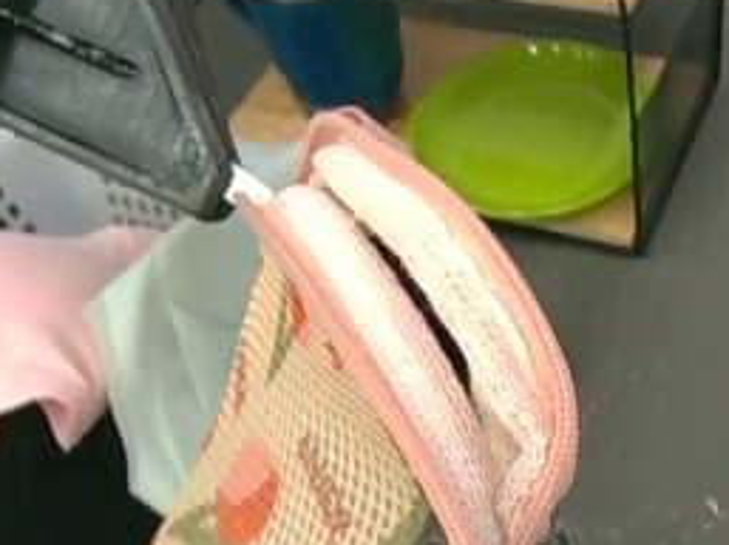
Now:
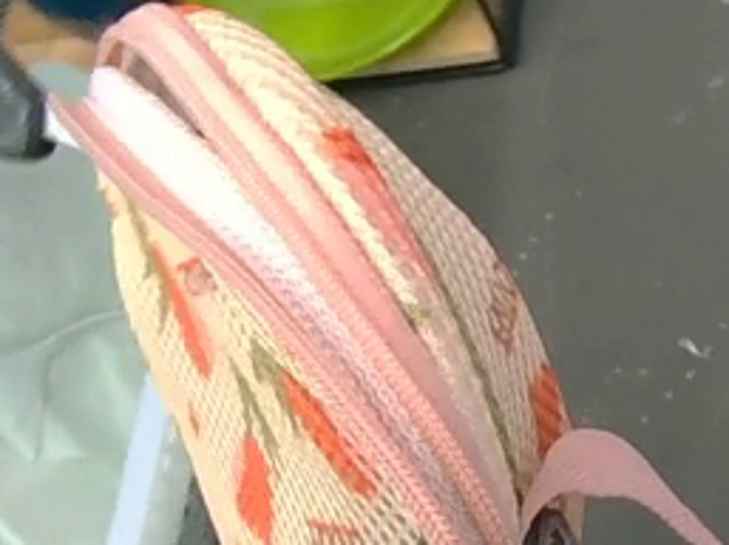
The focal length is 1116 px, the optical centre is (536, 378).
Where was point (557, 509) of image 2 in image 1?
moved
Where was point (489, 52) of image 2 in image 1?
[626, 240]
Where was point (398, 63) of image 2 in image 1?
[553, 224]
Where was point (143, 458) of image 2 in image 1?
hidden
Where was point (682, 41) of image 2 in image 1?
out of view
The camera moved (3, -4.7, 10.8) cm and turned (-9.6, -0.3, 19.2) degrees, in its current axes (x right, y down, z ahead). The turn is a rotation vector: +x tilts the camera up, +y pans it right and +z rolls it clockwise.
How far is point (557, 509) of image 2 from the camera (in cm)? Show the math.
In image 1: it moved, so can't triangulate
Depth by eye ≈ 13.9 cm
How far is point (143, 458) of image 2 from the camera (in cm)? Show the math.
In image 1: hidden, so can't triangulate
Depth by eye ≈ 35.0 cm
